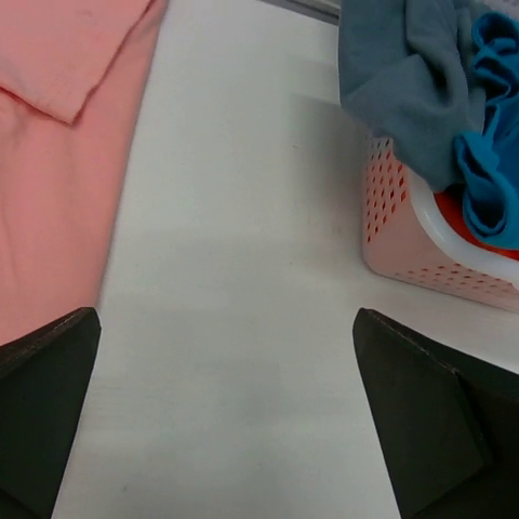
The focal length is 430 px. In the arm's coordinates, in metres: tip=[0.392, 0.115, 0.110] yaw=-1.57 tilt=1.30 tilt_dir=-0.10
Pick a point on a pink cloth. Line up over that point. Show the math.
Pink cloth: pixel (13, 96)
Spot straight below the gripper: (164, 370)
Offset right in the image ≈ -0.110 m
Offset up in the image ≈ 0.163 m
Image right, in the arm's axes = (cos(yaw), sin(yaw)) = (cos(-1.57), sin(-1.57)) = (0.001, -1.000)
Image up, in the arm's axes = (-sin(yaw), cos(yaw)) = (1.000, 0.001)
Move = offset right × image right + offset up × image up = -0.110 × (0.001, -1.000) + 0.163 × (1.000, 0.001) = (0.163, 0.110) m
Goal = tip + move = (0.392, 0.115) + (0.163, 0.110) = (0.555, 0.225) m
Distance to move = √(0.163² + 0.110²) = 0.197 m
Already lined up (within 0.02 m)? 0.197 ≥ 0.02, so no
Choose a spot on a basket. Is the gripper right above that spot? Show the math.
Basket: pixel (412, 245)
Spot straight below the gripper: (164, 370)
Offset right in the image ≈ 0.131 m
Offset up in the image ≈ 0.067 m
Image right, in the arm's axes = (cos(yaw), sin(yaw)) = (cos(-1.57), sin(-1.57)) = (0.001, -1.000)
Image up, in the arm's axes = (-sin(yaw), cos(yaw)) = (1.000, 0.001)
Move = offset right × image right + offset up × image up = 0.131 × (0.001, -1.000) + 0.067 × (1.000, 0.001) = (0.067, -0.131) m
Goal = tip + move = (0.392, 0.115) + (0.067, -0.131) = (0.459, -0.016) m
Distance to move = √(0.067² + (-0.131)²) = 0.147 m
Lined up (within 0.02 m)? 0.147 ≥ 0.02, so no
